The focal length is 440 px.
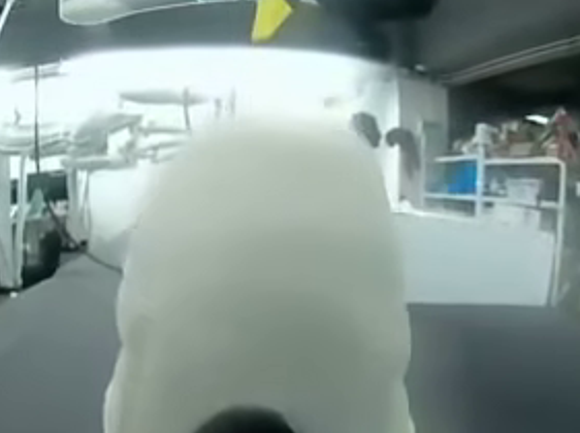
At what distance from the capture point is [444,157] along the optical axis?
483.1 cm

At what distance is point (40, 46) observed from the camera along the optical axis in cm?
364.9

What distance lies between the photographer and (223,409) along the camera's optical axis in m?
0.065

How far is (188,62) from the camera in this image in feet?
13.549

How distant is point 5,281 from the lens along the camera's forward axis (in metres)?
1.855

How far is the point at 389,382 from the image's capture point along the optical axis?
0.073 meters

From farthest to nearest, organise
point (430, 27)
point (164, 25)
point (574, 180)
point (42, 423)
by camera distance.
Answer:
point (430, 27)
point (164, 25)
point (574, 180)
point (42, 423)

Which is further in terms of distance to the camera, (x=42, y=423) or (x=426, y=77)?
(x=426, y=77)

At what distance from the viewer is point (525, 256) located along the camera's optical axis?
500mm

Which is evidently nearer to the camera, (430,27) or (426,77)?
(430,27)

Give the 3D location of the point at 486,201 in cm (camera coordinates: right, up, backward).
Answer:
(191.2, 24.5, -400.1)

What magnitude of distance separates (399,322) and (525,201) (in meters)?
3.919

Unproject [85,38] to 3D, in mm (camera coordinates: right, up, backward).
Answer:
(-1912, 1909, -3780)

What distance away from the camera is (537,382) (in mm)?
254

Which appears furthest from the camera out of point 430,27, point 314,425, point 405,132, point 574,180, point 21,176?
point 405,132

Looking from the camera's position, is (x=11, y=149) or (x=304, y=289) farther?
(x=11, y=149)

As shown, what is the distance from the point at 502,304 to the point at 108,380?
1.503 feet

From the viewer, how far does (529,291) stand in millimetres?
504

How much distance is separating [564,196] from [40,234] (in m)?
4.521

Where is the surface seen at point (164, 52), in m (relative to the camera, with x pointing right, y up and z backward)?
(-1.184, 1.711, -4.066)

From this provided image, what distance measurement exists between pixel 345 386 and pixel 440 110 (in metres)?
5.656

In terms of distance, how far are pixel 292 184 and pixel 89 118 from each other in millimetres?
1781
